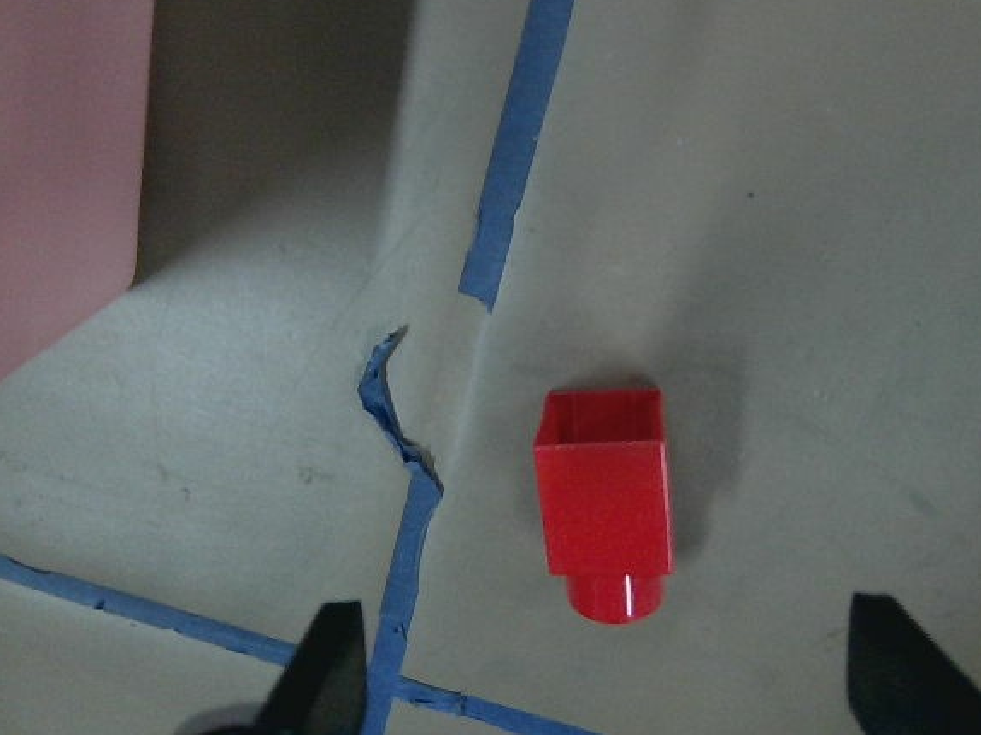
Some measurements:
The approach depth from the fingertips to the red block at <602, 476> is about 3.3 cm.
